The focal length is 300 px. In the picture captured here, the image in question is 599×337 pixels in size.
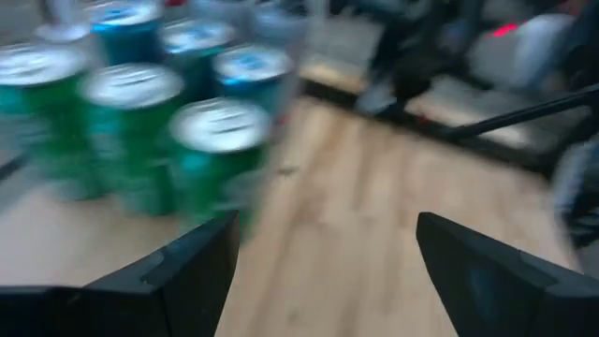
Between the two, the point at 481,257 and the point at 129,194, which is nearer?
the point at 481,257

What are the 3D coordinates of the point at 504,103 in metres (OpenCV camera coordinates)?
(0.557, -0.187, 0.829)

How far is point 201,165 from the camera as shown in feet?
0.615

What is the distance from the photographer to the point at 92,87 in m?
0.195

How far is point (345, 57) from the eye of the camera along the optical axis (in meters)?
0.856

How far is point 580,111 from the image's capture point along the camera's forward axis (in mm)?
617

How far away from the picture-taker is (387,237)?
1.598 feet

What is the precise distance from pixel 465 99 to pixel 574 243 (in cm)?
42.4

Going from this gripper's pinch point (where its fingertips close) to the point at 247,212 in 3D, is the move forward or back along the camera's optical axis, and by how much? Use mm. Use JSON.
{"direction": "forward", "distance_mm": 130}

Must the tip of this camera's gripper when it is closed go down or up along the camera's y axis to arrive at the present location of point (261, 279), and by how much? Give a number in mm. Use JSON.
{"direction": "down", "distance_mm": 126}

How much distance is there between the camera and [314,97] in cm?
71.0

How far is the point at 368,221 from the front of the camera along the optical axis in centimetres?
50.2

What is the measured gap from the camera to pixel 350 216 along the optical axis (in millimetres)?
501

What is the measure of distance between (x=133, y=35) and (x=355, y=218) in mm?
389

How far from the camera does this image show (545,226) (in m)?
0.567

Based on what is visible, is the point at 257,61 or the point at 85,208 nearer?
the point at 257,61

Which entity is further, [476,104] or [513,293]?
[476,104]

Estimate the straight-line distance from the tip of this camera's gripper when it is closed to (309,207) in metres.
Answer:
0.392

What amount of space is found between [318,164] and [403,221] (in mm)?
181

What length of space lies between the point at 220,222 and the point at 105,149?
17.5 cm

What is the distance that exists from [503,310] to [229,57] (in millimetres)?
229

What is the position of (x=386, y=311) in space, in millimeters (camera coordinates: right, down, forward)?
(113, 188, 406)

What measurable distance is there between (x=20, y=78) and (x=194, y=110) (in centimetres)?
10.8

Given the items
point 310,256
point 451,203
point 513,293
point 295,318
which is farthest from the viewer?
point 451,203

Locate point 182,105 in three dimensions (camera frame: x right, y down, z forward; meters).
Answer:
(-0.085, -0.047, 0.215)

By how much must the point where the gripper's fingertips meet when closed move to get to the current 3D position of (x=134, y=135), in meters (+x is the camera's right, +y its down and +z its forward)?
(-0.122, -0.043, 0.092)

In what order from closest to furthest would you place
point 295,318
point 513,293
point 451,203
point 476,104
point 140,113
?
point 513,293 → point 140,113 → point 295,318 → point 451,203 → point 476,104
